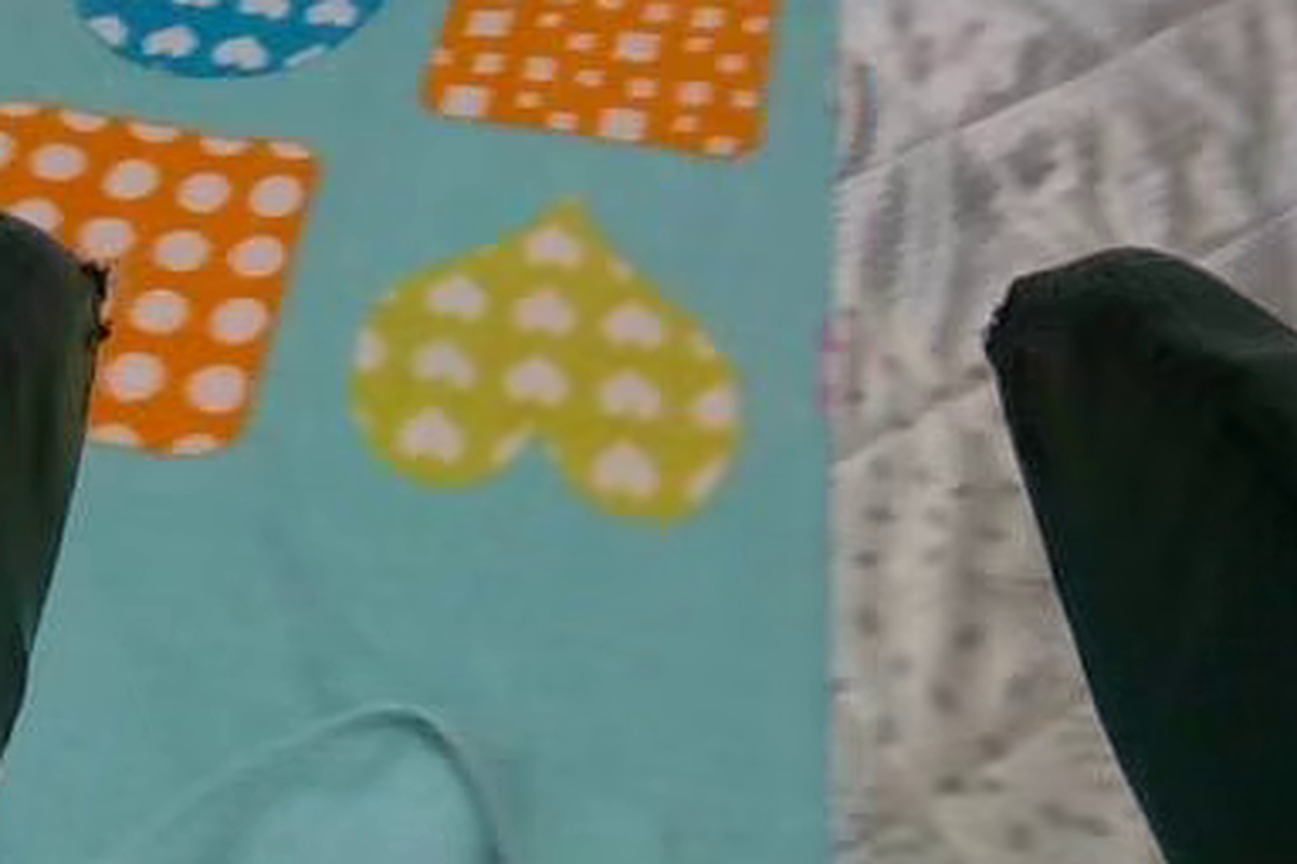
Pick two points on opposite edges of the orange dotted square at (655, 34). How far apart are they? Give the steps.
Physical size ≈ 13.2 cm
Endpoints: (451, 4), (770, 52)
Size in the image = √((770 − 451)² + (52 − 4)²) = 323 px
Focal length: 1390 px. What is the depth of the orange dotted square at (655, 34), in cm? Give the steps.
Distance = focal length × physical size ÷ size in the image = 1390 × 13.2 ÷ 323 = 56.8 cm
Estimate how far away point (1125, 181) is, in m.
0.530
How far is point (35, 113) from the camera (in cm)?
52.9
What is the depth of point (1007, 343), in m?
0.106
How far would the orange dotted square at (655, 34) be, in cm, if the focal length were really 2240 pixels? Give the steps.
Distance = focal length × physical size ÷ size in the image = 2240 × 13.2 ÷ 323 = 91.5 cm
